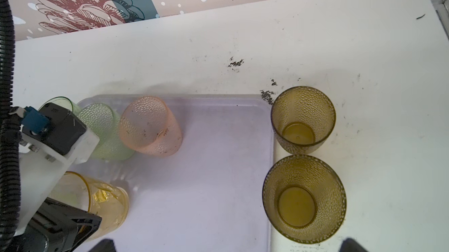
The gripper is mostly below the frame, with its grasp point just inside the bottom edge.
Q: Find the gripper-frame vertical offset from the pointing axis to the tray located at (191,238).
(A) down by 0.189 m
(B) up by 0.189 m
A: A
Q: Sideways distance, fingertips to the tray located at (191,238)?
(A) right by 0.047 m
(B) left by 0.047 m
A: B
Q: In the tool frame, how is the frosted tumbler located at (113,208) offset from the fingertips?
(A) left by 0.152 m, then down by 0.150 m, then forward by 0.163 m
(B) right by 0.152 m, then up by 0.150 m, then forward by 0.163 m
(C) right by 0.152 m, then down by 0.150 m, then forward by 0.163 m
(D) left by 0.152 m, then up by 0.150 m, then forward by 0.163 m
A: A
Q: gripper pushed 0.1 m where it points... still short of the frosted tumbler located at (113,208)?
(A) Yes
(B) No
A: A
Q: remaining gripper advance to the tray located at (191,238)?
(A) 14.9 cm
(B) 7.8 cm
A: A
